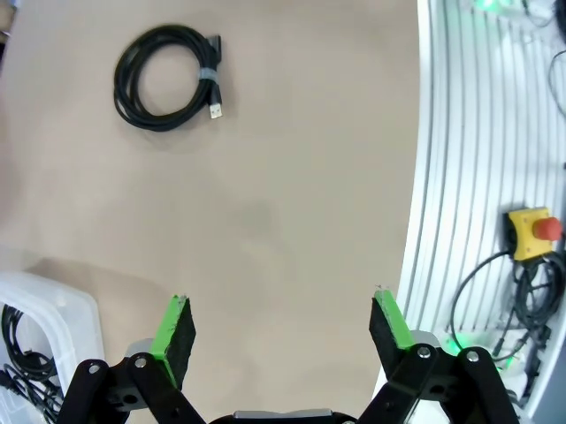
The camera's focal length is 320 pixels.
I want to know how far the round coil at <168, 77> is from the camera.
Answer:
approx. 317 mm
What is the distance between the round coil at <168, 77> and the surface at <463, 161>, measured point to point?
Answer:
approx. 448 mm
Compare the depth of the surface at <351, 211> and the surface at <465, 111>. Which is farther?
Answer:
the surface at <465, 111>
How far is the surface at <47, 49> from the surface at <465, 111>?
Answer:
approx. 647 mm
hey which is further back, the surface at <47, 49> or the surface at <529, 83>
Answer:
the surface at <529, 83>
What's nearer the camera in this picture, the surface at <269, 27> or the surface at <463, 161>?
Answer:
the surface at <269, 27>
